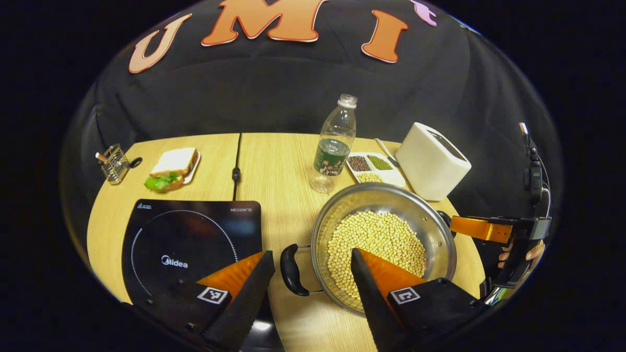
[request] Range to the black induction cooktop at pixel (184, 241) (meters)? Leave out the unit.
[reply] 0.166
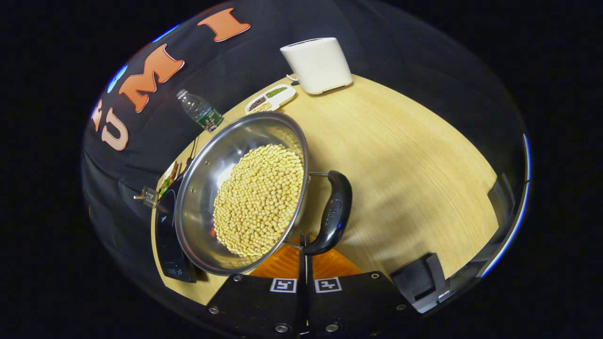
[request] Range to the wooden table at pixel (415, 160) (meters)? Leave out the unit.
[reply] 0.151
